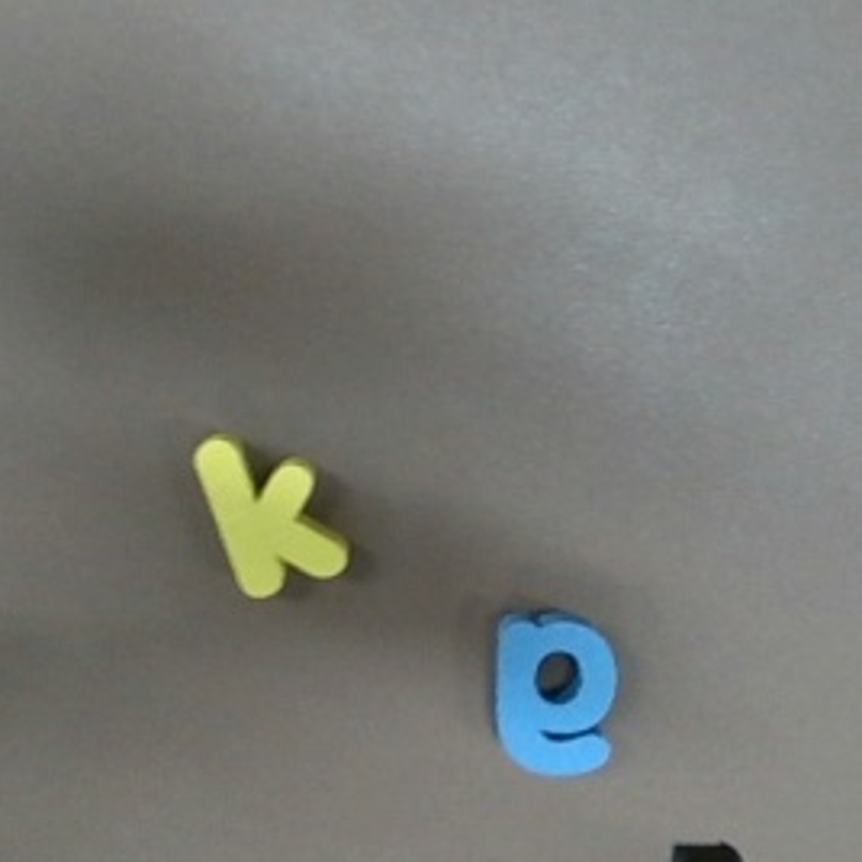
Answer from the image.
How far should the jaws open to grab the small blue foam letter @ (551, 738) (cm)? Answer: Side to side, the width of the small blue foam letter @ (551, 738) is about 2.4 centimeters.
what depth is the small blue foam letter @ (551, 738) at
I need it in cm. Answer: The small blue foam letter @ (551, 738) is at a depth of 25.7 centimeters.
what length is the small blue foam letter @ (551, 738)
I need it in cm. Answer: The estimated length of the small blue foam letter @ (551, 738) is 3.4 centimeters.
